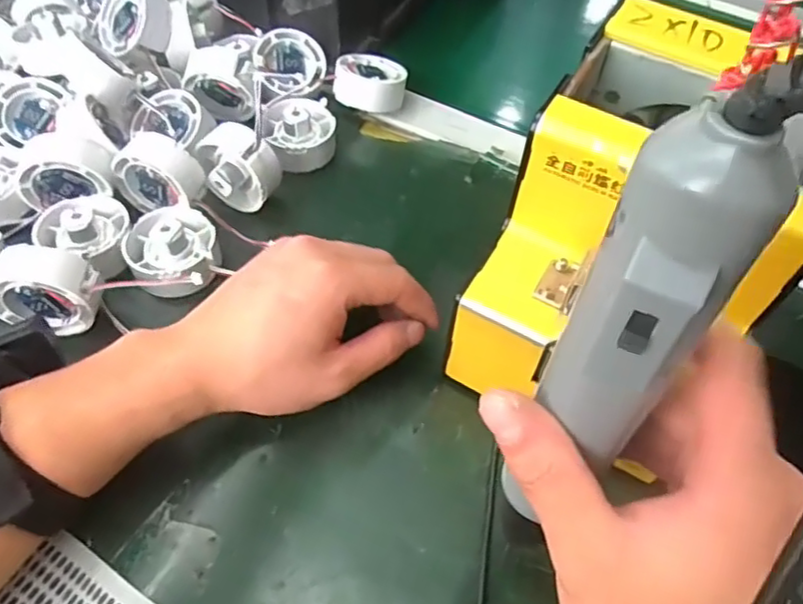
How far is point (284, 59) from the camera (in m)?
0.472
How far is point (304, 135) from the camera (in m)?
0.444
